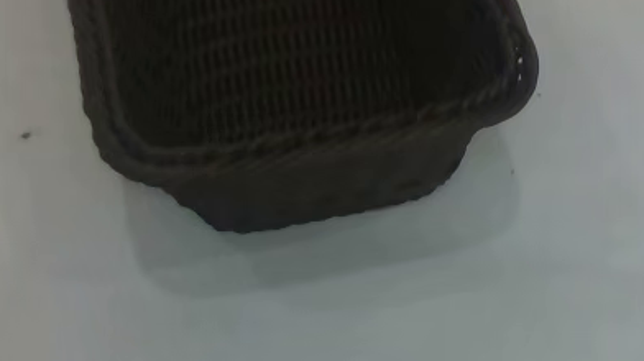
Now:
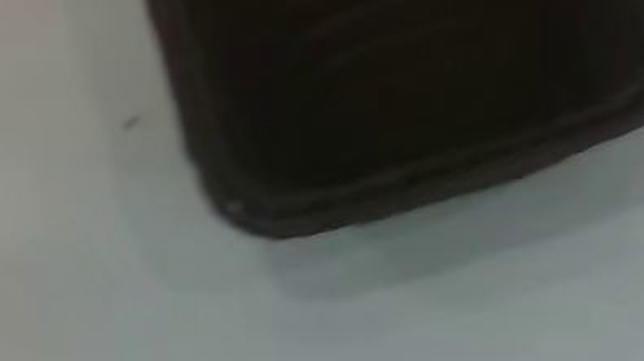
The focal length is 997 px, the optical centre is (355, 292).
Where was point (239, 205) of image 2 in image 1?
[130, 149]
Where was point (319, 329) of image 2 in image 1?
[185, 319]
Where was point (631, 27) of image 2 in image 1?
[484, 57]
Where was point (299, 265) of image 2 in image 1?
[173, 264]
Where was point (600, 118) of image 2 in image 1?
[455, 112]
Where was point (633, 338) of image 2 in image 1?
[475, 345]
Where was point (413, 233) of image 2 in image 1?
[283, 246]
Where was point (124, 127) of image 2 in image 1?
[19, 137]
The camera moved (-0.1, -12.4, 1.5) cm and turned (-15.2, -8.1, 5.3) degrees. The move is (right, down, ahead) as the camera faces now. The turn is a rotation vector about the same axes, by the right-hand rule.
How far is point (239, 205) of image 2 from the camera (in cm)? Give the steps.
Same point in image 1: (130, 149)
Lens distortion: small
With the camera's turn undone = (130, 149) rotated by (15.2, 8.1, -5.3) degrees = (239, -115)
Disparity in y = -115 - 205 = -320 px
Pixels from centre = -115 - 292 = -407 px
Depth = (focal length * move down - pixels from centre * move ahead) / disparity = (997 * (-12.4) - (-407) * 1.5) / (-320) = (-12362.8 - (-610.5)) / (-320) = -11752.3 / (-320) = 36.7 cm
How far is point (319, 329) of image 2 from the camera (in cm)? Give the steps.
Same point in image 1: (185, 319)
Lens distortion: small
With the camera's turn undone = (185, 319) rotated by (15.2, 8.1, -5.3) degrees = (316, 61)
Disparity in y = 61 - 329 = -268 px
Pixels from centre = 61 - 292 = -231 px
Depth = (focal length * move down - pixels from centre * move ahead) / disparity = (997 * (-12.4) - (-231) * 1.5) / (-268) = (-12362.8 - (-346.5)) / (-268) = -12016.3 / (-268) = 44.8 cm
